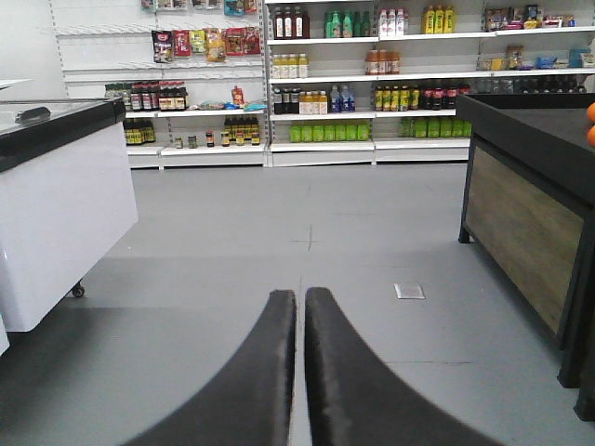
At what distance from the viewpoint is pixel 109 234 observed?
1689mm

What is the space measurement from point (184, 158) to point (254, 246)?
70.21 inches

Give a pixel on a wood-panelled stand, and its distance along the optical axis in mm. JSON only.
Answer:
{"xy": [522, 223], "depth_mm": 1669}

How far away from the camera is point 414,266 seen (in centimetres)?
217.7

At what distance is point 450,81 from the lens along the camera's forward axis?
392.6cm

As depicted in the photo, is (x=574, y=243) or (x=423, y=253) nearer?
(x=574, y=243)

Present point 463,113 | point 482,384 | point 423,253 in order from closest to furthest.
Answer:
point 482,384, point 463,113, point 423,253

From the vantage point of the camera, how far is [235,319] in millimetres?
1801

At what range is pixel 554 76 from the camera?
3.84 metres

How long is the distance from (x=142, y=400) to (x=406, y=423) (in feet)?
5.05

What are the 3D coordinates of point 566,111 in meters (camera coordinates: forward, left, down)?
(1.926, -1.134, -0.403)

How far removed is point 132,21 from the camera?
395.8 cm

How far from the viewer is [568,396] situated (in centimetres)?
136.3

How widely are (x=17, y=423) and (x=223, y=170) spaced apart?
273.1 centimetres

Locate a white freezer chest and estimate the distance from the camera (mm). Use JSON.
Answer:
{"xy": [56, 213], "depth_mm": 1349}

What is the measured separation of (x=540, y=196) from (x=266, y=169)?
259.7cm

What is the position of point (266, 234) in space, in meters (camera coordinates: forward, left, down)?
(2.585, 0.159, 0.148)

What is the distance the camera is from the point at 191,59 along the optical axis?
4016mm

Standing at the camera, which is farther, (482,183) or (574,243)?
(482,183)
